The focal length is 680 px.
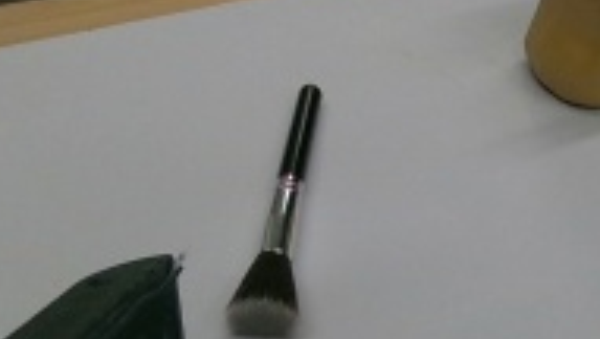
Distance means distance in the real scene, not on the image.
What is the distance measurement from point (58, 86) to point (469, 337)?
0.248 meters

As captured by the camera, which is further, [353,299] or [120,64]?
[120,64]

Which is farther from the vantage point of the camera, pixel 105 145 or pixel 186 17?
pixel 186 17

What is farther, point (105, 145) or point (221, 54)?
point (221, 54)

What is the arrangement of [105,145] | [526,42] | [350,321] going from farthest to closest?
[526,42] > [105,145] > [350,321]

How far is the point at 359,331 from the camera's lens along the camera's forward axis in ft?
0.793

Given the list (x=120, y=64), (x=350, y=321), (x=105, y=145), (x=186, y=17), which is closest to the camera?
(x=350, y=321)

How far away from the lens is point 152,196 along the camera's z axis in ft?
1.003

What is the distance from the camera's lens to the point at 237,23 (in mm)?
420

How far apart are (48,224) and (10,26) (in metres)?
0.214

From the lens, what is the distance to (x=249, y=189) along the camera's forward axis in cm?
30.5

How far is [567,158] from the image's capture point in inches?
12.26

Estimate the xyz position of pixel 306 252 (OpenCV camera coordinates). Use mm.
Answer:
(3, 34, 274)

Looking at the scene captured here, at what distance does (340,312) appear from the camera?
0.249m

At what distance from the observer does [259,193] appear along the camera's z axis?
303 mm

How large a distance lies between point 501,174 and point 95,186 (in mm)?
178

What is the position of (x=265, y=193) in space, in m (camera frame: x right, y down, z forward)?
(-0.014, 0.011, 0.303)

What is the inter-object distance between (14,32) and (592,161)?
35.1cm

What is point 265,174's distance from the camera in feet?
1.028

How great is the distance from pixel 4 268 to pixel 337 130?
153mm

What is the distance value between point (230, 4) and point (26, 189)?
18.3cm

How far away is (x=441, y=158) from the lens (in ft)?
1.036

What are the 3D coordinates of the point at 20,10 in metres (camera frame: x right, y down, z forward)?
(-0.174, -0.098, 0.481)
